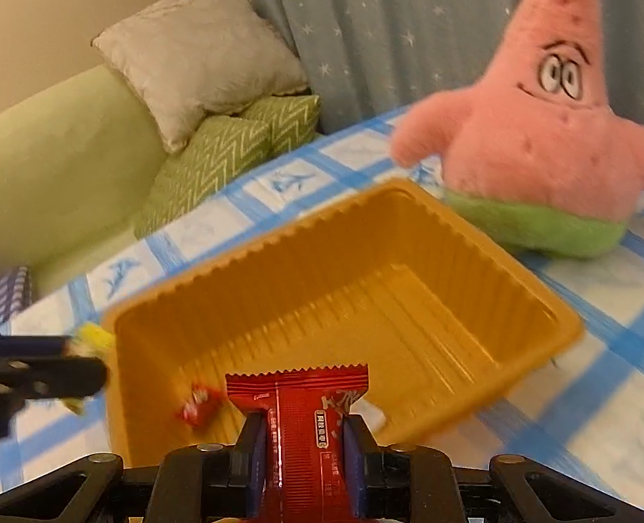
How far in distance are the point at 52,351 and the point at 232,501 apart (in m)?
0.158

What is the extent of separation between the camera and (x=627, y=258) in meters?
0.364

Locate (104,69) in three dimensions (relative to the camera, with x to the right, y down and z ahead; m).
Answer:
(-0.588, -0.540, 1.184)

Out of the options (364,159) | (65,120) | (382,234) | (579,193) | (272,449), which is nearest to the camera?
(272,449)

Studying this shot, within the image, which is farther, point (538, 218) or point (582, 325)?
point (538, 218)

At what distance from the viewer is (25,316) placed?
501 millimetres

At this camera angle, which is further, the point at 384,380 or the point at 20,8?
the point at 20,8

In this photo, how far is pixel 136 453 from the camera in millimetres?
255

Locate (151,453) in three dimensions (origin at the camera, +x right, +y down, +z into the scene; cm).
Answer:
(-10.5, 11.6, 27.1)

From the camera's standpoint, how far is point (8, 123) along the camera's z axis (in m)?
1.085

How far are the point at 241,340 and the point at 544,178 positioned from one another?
0.263 meters

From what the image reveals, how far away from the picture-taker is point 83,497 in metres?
0.069

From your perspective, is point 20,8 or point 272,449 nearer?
point 272,449

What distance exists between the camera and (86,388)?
7.64 inches

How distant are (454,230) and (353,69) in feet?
2.980

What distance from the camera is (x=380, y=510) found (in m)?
0.090

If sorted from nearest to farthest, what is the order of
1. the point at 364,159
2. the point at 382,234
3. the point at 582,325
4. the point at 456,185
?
the point at 582,325 → the point at 456,185 → the point at 382,234 → the point at 364,159

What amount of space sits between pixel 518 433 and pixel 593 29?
0.295 meters

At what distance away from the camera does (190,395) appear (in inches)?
12.96

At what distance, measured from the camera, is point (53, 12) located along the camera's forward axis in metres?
1.195

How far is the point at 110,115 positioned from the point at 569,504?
131.6 centimetres

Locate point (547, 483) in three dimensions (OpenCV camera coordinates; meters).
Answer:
(0.042, 0.040, 0.077)

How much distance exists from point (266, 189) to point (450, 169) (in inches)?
10.48
